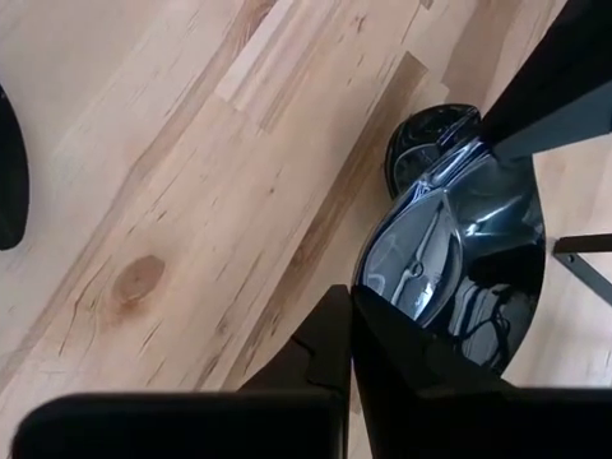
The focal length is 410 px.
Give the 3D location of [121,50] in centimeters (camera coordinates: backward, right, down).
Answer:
(-21.5, -9.5, -9.3)

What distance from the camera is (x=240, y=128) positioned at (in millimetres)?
237

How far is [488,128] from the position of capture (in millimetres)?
128

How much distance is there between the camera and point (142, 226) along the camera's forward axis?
21.3 centimetres

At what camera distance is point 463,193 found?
0.124 meters

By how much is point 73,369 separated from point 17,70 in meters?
0.143

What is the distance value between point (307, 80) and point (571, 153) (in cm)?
24.9

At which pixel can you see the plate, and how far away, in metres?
(460, 256), 0.127 metres

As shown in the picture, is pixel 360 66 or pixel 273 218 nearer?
pixel 273 218

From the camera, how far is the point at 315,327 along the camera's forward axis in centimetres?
7.9

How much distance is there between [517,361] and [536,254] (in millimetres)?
208

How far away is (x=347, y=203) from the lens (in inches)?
10.27

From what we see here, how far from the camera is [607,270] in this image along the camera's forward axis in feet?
1.179

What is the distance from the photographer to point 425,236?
0.120m

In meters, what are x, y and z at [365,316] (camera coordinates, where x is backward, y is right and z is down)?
(-0.084, 0.012, 0.018)

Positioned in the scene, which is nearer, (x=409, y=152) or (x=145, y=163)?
(x=145, y=163)

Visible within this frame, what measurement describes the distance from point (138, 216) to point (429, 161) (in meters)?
0.168

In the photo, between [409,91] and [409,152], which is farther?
[409,91]
